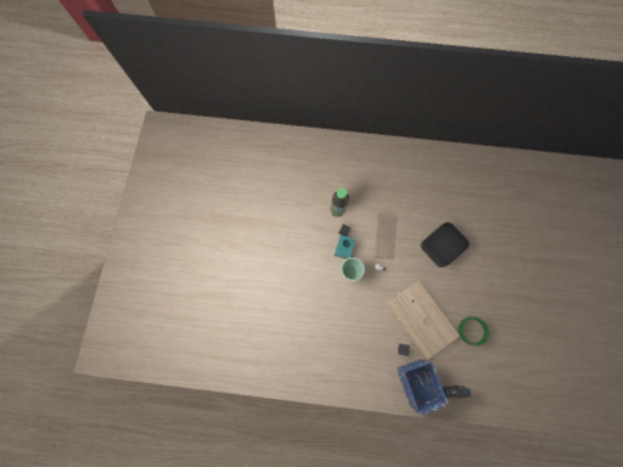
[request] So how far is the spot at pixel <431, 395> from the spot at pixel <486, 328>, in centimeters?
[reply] 28.0 cm
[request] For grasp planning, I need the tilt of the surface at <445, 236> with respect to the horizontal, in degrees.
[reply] 1 deg
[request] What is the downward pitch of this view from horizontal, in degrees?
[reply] 75 deg
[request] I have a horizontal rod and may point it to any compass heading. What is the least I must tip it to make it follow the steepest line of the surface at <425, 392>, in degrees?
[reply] 0 deg
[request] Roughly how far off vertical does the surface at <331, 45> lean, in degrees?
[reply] 1 deg
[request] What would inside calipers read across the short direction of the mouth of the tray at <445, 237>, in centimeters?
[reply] 11.3 cm
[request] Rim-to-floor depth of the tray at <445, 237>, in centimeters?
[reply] 3.2 cm
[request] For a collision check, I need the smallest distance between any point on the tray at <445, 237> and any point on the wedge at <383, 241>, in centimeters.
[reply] 8.8 cm
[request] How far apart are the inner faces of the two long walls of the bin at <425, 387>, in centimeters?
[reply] 8.5 cm
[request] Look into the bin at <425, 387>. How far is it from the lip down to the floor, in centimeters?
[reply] 7.3 cm
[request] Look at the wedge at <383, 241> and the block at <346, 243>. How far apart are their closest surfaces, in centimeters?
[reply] 7.5 cm
